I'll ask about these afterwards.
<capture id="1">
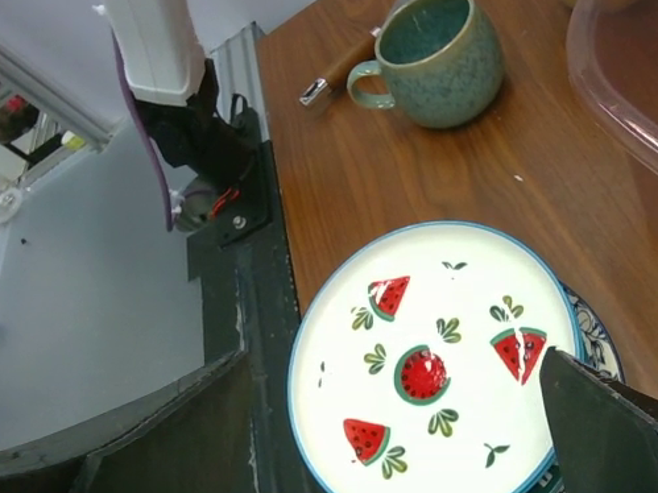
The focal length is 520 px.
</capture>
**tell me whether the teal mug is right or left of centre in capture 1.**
Right.

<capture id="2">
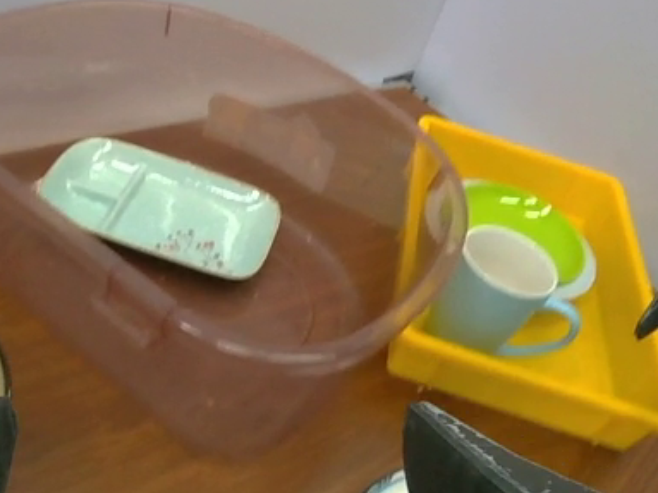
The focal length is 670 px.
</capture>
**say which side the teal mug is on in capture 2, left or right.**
Right.

